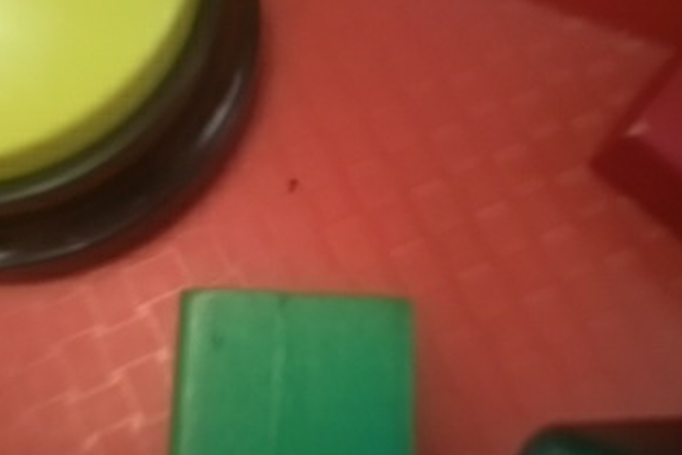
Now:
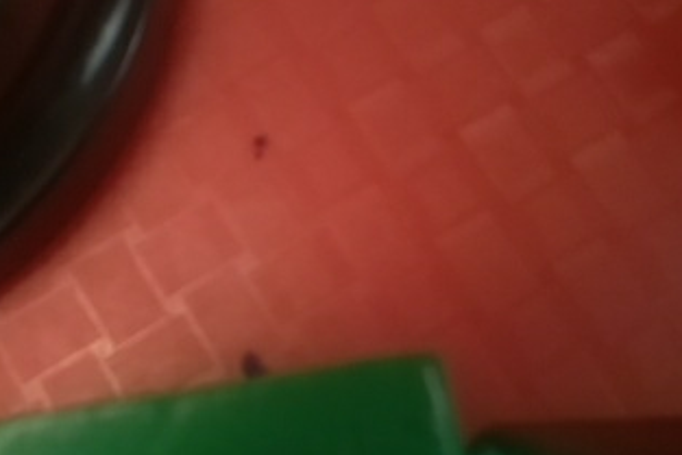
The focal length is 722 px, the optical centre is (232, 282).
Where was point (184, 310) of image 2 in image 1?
[238, 273]
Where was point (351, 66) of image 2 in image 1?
[352, 145]
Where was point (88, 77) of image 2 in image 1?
[206, 138]
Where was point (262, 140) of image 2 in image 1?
[294, 182]
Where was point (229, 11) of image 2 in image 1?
[284, 105]
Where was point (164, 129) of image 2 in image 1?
[238, 169]
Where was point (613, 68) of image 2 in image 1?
[507, 163]
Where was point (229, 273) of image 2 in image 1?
[267, 255]
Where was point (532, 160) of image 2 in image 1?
[451, 211]
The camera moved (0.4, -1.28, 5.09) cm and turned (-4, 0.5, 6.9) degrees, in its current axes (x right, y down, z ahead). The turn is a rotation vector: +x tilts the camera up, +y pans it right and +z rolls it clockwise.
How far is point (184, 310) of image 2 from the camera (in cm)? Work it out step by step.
In image 1: (238, 273)
Lens distortion: small
Without the rotation = (238, 273) rotated by (4, -0.5, -6.9) degrees = (228, 222)
Shift in y = 222 - 310 = -88 px
Pixels from centre = 222 - 282 = -60 px
Depth = (focal length * move down - pixels from centre * move ahead) / shift = (722 * (-1.28) - (-60) * 5.09) / (-88) = (-924.16 - (-305.4)) / (-88) = -618.76 / (-88) = 7.0 cm
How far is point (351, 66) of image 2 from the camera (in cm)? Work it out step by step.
In image 1: (352, 145)
Lens distortion: small
Without the rotation = (352, 145) rotated by (4, -0.5, -6.9) degrees = (327, 79)
Shift in x = 327 - 351 = -24 px
Pixels from centre = 327 - 232 = 95 px
Depth = (focal length * move right - pixels from centre * move ahead) / shift = (722 * 0.4 - 95 * 5.09) / (-24) = (288.8 - 483.55) / (-24) = -194.75 / (-24) = 8.1 cm
